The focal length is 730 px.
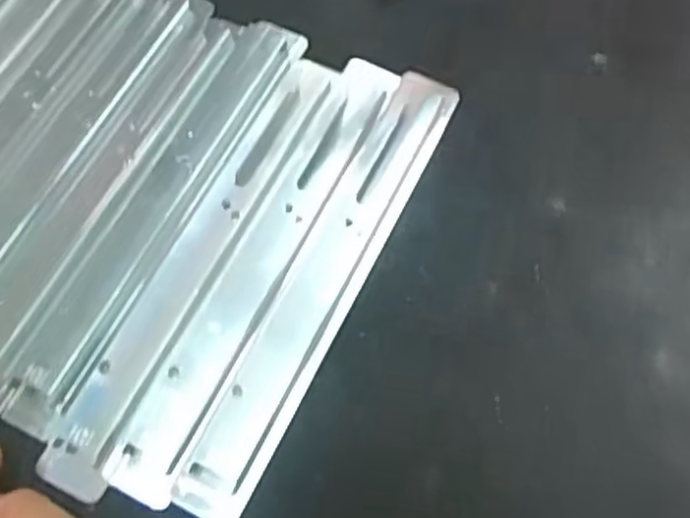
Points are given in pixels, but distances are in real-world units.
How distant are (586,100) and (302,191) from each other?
0.137 m

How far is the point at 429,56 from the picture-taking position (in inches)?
13.62

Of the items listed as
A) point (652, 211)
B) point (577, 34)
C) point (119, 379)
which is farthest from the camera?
point (577, 34)

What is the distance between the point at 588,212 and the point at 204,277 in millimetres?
164

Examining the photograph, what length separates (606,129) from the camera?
0.324 metres

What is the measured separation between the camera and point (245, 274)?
29.3 cm

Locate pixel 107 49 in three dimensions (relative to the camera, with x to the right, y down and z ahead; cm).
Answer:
(-11.0, -9.7, 34.2)

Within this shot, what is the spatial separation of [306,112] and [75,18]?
0.400 ft

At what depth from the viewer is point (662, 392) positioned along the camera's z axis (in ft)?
0.919

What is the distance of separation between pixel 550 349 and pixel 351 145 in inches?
4.78

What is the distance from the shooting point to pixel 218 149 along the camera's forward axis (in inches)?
12.52

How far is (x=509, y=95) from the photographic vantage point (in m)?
0.333

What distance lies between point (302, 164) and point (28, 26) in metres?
0.149

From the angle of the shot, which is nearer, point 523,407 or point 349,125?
point 523,407

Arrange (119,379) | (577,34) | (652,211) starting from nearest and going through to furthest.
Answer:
(119,379)
(652,211)
(577,34)

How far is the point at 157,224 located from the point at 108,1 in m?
0.127

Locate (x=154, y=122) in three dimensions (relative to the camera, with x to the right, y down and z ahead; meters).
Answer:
(-0.083, -0.060, 0.323)

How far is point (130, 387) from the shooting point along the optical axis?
275mm

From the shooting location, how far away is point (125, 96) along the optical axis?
0.329 m

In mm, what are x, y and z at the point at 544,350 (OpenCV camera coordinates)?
(80, 37, 292)

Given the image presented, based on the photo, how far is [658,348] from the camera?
11.24 inches

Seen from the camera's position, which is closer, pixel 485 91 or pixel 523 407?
pixel 523 407

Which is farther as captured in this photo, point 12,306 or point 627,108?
point 627,108
